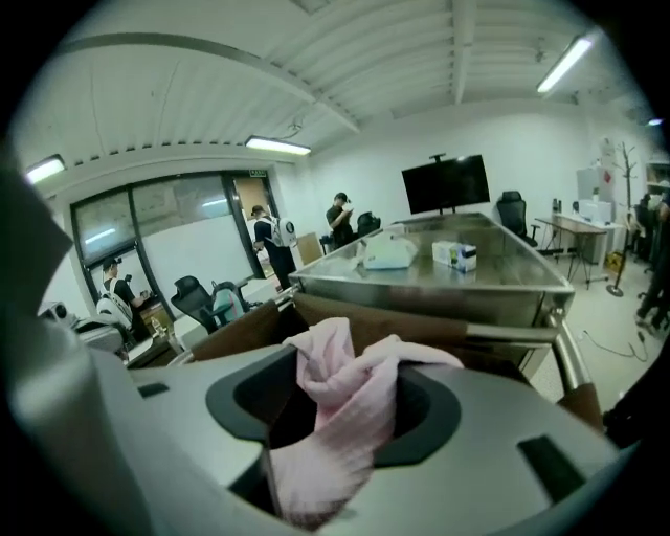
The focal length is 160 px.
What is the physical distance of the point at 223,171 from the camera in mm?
2325

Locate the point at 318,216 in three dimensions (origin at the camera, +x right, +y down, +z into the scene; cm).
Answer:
(-39.0, -119.3, 369.8)

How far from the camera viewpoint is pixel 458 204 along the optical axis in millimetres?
1889

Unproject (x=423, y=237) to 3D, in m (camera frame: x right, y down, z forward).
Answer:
(0.282, -0.091, 0.462)

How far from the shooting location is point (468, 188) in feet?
5.67

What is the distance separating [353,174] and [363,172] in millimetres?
230

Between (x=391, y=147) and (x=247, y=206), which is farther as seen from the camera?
(x=247, y=206)

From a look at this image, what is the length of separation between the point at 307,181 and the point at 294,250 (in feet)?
5.36

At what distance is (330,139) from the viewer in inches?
110.97

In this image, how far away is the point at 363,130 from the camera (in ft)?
8.01

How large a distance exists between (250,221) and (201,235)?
954 mm

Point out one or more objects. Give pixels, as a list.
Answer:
- garment (351, 393)

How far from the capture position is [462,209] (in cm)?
205.5

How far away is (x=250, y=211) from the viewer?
9.299ft

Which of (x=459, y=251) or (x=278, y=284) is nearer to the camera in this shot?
(x=459, y=251)

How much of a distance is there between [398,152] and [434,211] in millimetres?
1241

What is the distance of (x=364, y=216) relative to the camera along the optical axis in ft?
6.62

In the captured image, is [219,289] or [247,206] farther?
[247,206]
